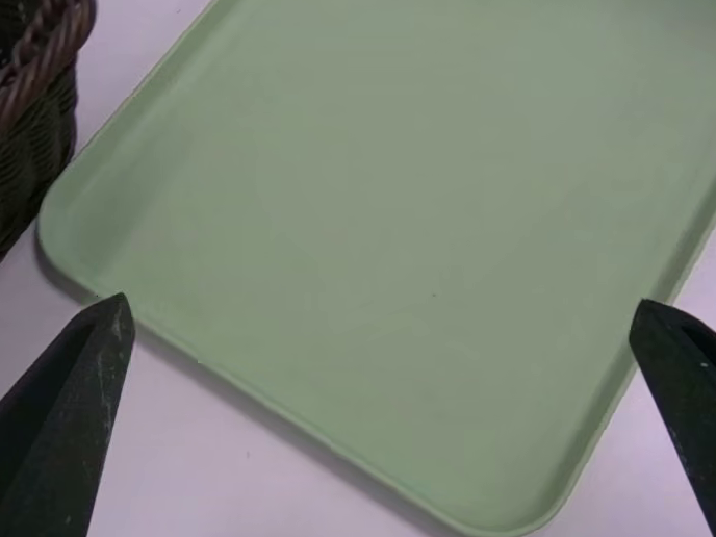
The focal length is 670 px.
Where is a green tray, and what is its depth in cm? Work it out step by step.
Location: (388, 194)
Edges: (207, 11), (687, 267)
Size in pixels = √((687 - 207)² + (267 - 11)²) = 544 px
Actual size ≈ 27.0 cm
Depth = focal length × actual size / size in pixels = 670 × 27.0 / 544 = 33.3 cm
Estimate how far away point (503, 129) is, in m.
0.33
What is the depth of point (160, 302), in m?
0.31
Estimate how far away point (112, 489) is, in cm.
28.7
